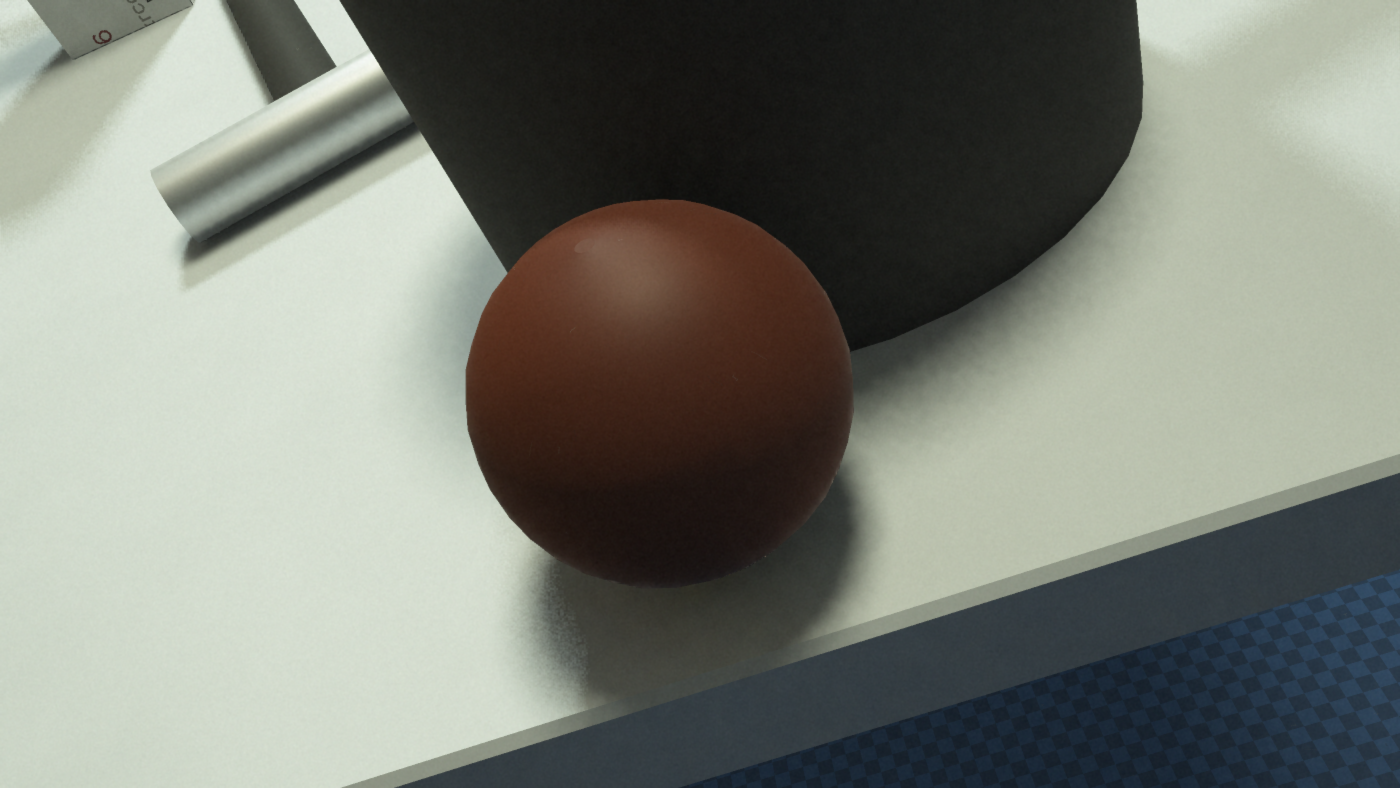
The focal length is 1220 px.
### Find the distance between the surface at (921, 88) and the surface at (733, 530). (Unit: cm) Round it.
9

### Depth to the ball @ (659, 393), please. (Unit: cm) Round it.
18

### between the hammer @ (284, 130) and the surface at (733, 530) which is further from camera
hammer @ (284, 130)

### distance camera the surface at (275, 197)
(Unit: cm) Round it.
39

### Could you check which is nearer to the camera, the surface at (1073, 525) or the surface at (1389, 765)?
surface at (1073, 525)

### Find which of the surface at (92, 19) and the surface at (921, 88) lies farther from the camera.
surface at (92, 19)

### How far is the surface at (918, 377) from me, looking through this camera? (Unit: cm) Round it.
24

